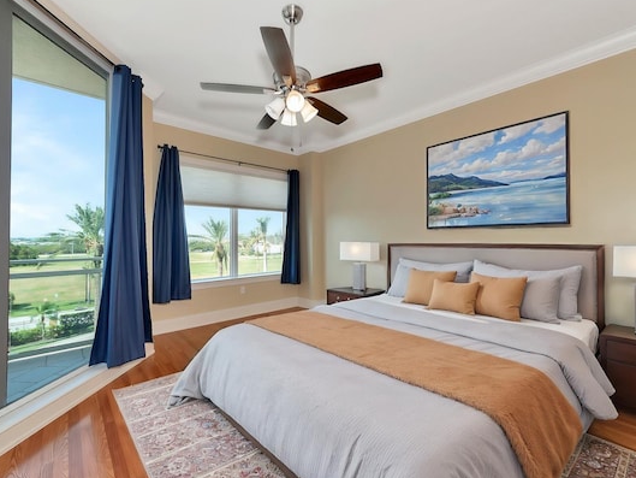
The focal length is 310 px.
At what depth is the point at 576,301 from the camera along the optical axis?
9.10 ft

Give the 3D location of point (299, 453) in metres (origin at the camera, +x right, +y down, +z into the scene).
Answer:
(-0.09, 0.98, 1.44)

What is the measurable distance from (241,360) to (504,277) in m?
2.38

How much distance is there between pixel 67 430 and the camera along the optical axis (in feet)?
6.52

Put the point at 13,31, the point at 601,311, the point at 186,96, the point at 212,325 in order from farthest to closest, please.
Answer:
the point at 212,325 → the point at 186,96 → the point at 601,311 → the point at 13,31

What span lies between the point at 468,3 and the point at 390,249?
273cm

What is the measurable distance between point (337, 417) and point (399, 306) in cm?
186

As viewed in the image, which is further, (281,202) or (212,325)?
(281,202)

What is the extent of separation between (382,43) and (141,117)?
238cm

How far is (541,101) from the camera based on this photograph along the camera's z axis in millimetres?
3126

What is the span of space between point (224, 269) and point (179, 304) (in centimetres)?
86

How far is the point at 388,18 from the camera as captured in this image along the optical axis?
7.88ft

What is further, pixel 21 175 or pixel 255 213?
pixel 255 213

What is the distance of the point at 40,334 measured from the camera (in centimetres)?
239

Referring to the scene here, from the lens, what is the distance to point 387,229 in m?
4.44

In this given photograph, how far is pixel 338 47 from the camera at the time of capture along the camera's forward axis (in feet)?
8.94

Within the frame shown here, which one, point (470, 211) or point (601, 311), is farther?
point (470, 211)

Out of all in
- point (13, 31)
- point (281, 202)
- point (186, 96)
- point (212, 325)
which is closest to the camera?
point (13, 31)

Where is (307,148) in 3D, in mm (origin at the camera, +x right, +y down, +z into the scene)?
(-206, -1561, 5432)

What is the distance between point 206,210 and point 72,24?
2.56 m

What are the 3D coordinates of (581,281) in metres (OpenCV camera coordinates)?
(2.25, 0.36, 2.85)

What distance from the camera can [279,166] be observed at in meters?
5.39

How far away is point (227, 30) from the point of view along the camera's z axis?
248cm
